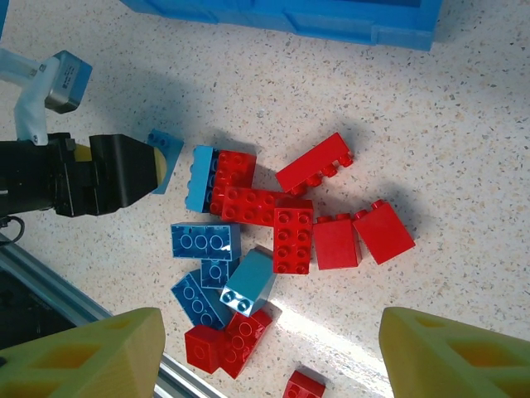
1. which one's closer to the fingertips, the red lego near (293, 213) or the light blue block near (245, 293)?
The red lego
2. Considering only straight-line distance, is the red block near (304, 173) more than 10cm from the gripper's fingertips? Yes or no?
Yes
